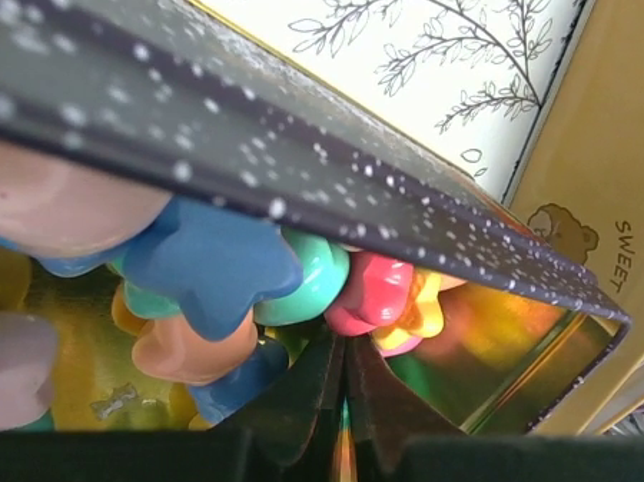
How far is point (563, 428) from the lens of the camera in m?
0.177

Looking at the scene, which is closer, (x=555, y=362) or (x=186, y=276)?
(x=186, y=276)

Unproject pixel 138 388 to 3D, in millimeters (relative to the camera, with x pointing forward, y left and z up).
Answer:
(117, 38, -31)

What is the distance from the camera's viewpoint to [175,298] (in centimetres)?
8.1

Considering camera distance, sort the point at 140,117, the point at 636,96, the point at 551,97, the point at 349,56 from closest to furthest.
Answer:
the point at 140,117, the point at 349,56, the point at 636,96, the point at 551,97

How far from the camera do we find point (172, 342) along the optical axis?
0.092 meters

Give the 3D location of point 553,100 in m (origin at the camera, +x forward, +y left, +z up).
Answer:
(0.144, -0.060, 0.036)

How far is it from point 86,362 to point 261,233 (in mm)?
51

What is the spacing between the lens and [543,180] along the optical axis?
154 millimetres

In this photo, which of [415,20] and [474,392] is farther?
[474,392]

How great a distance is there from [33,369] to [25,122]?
6.7cm

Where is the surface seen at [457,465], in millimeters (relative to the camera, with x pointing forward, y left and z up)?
(32, -8, -13)

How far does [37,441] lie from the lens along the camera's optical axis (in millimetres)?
34

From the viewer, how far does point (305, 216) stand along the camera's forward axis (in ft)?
0.156

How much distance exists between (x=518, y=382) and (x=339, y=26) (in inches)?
3.30

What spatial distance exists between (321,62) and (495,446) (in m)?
0.081

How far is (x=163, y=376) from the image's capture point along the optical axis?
0.312 ft

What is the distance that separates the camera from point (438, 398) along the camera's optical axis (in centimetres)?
13.6

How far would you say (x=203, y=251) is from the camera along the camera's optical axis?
3.11 inches

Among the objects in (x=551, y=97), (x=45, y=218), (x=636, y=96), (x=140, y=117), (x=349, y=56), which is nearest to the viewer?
(x=140, y=117)

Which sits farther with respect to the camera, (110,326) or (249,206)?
(110,326)

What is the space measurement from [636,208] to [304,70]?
8.8 centimetres
